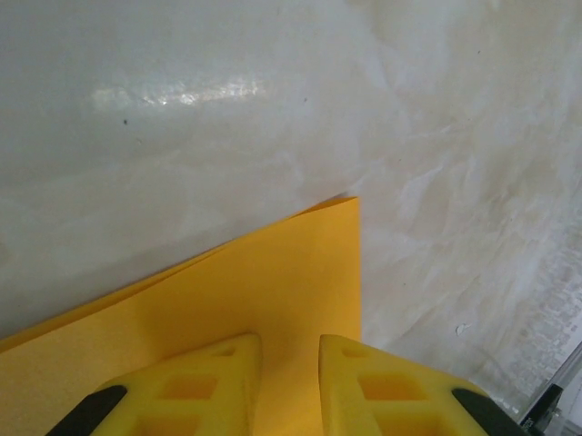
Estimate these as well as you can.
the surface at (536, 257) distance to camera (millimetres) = 217
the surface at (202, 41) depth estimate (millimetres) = 60
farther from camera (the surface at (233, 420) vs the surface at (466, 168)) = surface at (466, 168)
